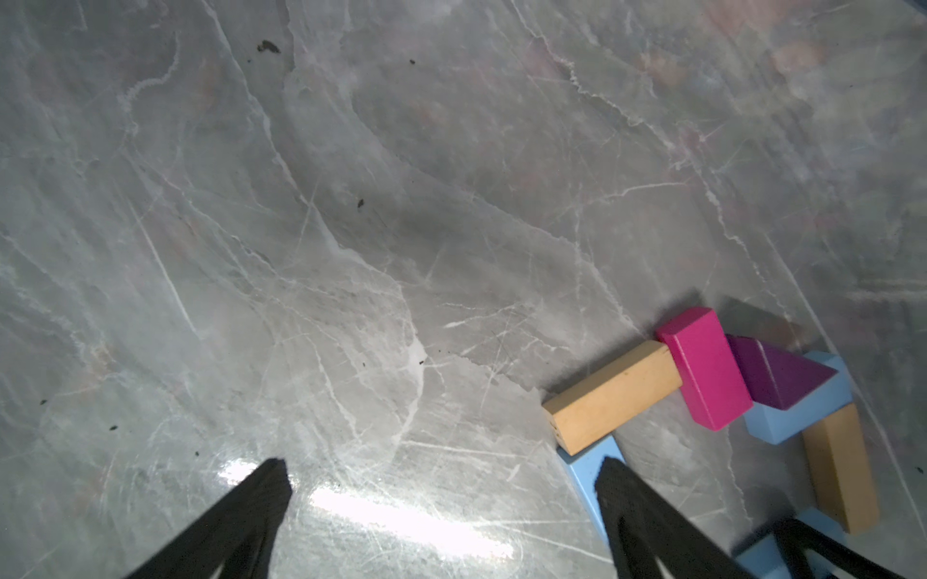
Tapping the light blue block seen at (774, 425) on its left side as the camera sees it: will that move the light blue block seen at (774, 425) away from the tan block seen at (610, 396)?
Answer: yes
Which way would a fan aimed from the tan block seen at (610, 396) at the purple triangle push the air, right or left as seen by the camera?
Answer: right
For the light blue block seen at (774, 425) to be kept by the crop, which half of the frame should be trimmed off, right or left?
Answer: left
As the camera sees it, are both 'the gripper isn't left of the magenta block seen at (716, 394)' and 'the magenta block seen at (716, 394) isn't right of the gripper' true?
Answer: no
